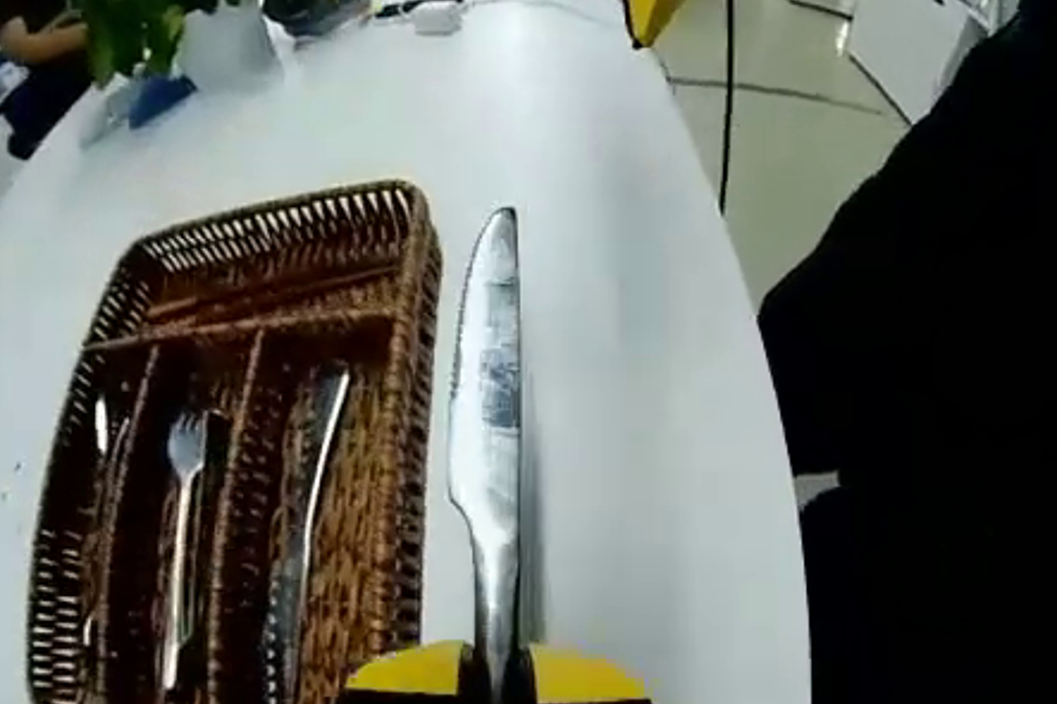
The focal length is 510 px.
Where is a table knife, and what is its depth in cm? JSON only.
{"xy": [485, 371], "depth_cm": 14.1}
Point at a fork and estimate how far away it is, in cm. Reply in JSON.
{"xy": [189, 435], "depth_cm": 25.8}
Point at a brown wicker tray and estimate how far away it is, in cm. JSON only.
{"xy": [251, 335], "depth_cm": 25.2}
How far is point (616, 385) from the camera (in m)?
0.27
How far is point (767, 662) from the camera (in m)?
0.20
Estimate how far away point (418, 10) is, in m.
0.45
